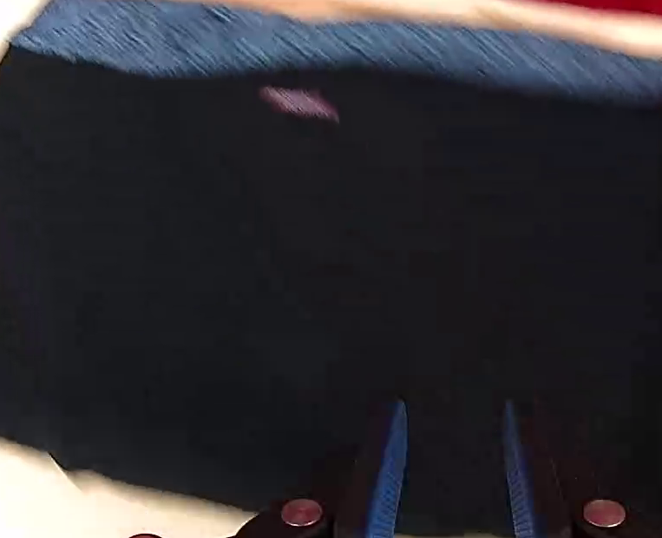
the point at [54, 349] distance to camera: 163 millimeters
nearer item, the point at [292, 45] vs the point at [305, 412]: the point at [305, 412]
depth of the point at [586, 319]: 148 millimeters
camera depth of the point at [494, 410]: 145 millimeters
the point at [442, 140] depth: 168 millimeters
the point at [394, 226] depth estimate: 161 millimeters
